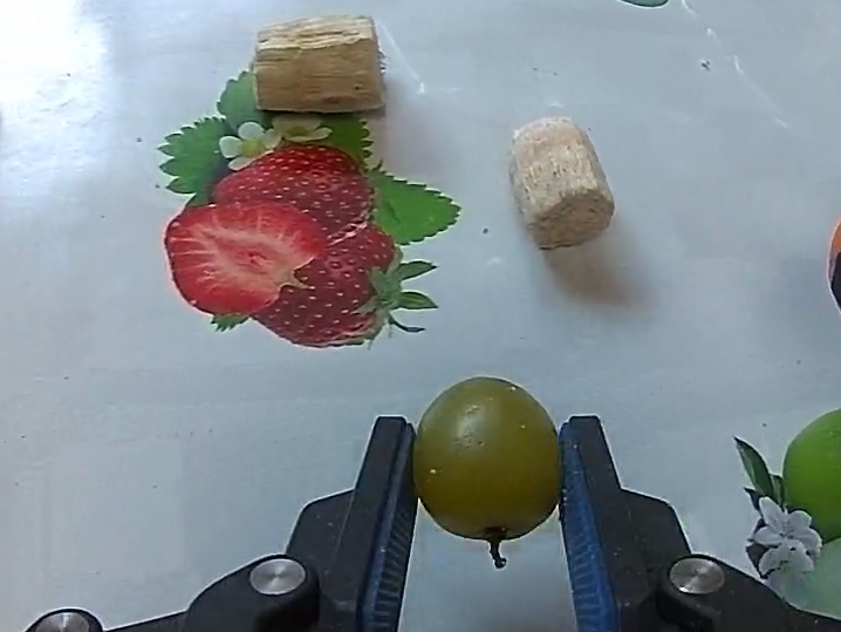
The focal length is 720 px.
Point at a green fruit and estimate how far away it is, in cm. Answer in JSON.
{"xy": [484, 437], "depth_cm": 11.2}
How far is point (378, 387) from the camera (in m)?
0.16
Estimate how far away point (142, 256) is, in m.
0.17
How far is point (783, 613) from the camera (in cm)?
7.0
